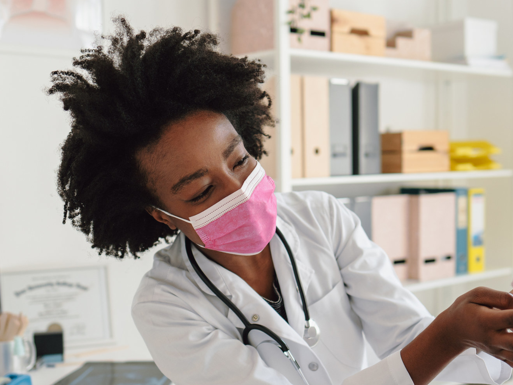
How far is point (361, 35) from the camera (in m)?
2.365
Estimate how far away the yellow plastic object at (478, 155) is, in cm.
275.8
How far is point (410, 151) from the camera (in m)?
2.541
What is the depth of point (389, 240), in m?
2.506
